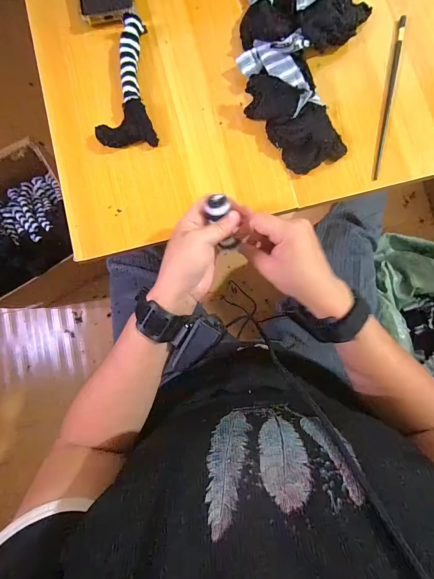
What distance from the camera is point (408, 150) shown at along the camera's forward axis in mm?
392

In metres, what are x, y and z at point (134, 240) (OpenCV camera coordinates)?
(-0.106, -0.063, 0.386)

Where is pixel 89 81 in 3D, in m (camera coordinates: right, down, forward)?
(-0.173, -0.281, 0.407)

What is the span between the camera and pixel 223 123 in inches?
15.88

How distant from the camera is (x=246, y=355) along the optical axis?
1.346 feet

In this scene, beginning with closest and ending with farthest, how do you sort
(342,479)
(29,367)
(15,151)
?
(342,479) < (15,151) < (29,367)

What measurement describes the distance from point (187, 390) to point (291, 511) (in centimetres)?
20.1

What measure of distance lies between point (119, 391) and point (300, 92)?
1.354 feet

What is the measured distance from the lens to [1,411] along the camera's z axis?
0.835m

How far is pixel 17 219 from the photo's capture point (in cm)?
64.3

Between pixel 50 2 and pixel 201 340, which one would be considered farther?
pixel 50 2

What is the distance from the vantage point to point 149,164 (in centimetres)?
40.3

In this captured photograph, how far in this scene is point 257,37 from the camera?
399 millimetres

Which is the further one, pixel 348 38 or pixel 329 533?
pixel 348 38

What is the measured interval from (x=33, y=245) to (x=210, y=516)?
0.623 metres

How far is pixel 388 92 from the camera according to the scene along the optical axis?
1.308 ft

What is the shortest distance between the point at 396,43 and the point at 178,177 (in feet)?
1.123

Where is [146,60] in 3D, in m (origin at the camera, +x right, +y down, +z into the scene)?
(-0.098, -0.316, 0.413)

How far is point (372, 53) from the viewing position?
40.3 cm

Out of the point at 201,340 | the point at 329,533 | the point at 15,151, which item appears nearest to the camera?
the point at 329,533

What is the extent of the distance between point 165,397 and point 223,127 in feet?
1.169

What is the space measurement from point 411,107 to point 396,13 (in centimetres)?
13.4

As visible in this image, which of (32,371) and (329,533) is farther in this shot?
(32,371)
